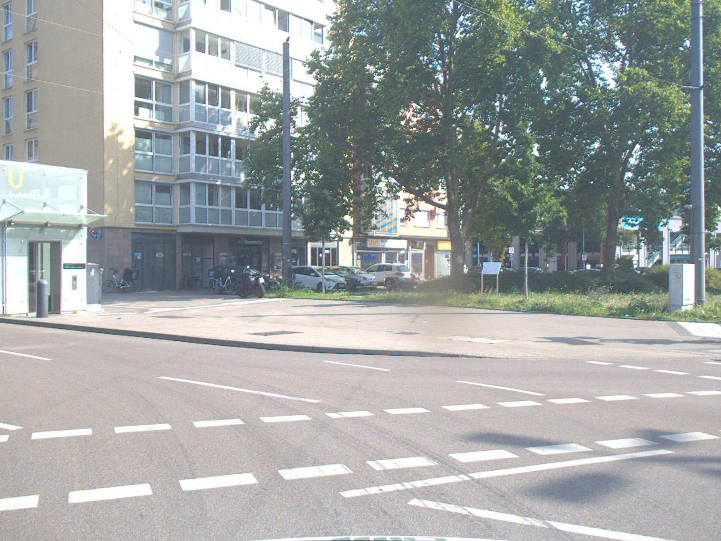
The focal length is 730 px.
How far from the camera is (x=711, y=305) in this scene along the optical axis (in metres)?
19.6

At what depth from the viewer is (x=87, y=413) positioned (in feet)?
20.7

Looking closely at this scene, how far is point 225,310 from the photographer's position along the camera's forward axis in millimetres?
19904

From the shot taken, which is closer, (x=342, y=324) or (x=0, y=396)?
(x=0, y=396)

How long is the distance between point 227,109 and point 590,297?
27.0m

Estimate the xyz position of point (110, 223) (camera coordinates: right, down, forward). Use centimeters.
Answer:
(-1302, -231, 3767)

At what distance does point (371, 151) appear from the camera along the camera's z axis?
37.8 meters

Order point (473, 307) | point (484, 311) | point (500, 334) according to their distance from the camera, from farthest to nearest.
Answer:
point (473, 307) > point (484, 311) > point (500, 334)

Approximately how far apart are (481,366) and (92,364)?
16.7 ft

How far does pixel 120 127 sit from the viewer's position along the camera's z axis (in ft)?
125

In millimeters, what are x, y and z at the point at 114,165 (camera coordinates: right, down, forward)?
(-12826, -5223, 37744)

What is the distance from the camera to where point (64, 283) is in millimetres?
22121

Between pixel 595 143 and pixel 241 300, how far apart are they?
23385 mm

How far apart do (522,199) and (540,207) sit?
70 centimetres

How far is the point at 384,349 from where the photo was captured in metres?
11.7

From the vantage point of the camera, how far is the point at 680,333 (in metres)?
14.9

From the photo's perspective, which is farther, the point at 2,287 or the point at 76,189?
the point at 76,189

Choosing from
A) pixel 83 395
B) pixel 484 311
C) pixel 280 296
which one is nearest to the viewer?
pixel 83 395

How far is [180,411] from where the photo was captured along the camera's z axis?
21.3 ft

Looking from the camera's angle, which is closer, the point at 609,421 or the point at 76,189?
the point at 609,421

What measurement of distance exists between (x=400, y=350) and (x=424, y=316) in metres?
6.88

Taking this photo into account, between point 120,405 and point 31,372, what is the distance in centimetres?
281

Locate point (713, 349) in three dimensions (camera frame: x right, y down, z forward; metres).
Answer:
(6.07, 1.29, 12.62)
